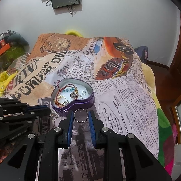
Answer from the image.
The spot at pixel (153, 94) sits 23.4 centimetres from the camera.
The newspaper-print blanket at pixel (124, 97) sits 21.2 centimetres from the camera.
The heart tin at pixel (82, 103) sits 18.3 centimetres from the camera.
